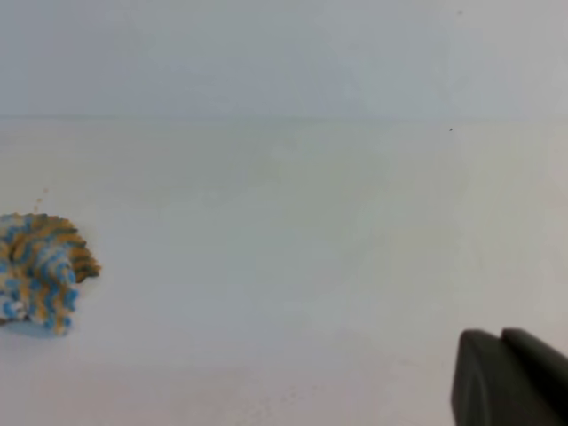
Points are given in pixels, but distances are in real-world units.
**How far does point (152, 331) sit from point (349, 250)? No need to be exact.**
15 centimeters.

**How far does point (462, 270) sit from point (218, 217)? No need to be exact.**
18 centimeters.

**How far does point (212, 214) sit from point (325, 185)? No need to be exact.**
10 centimeters.

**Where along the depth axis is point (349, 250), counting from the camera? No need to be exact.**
38 centimeters.

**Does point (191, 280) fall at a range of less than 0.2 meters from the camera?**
No.

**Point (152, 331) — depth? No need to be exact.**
32 centimeters.

